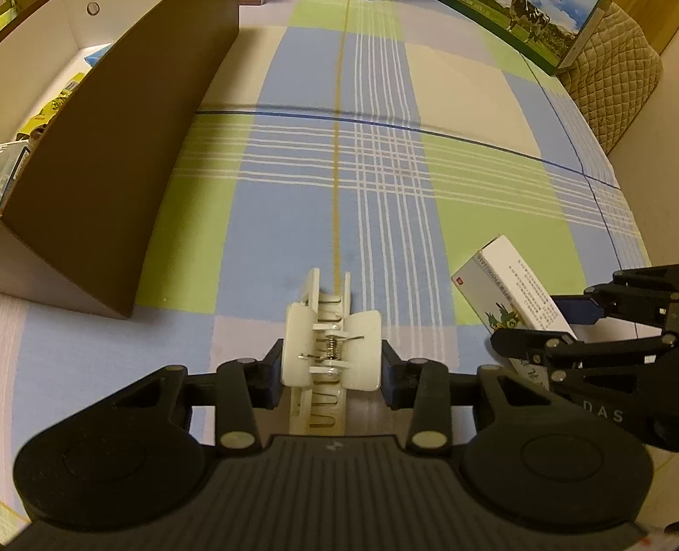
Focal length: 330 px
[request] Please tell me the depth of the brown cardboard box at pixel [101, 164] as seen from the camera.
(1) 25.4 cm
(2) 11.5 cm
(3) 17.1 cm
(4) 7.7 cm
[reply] (2)
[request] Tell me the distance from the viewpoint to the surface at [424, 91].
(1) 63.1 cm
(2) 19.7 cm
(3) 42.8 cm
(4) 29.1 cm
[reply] (4)
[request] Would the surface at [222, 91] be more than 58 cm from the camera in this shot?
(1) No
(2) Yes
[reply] (1)
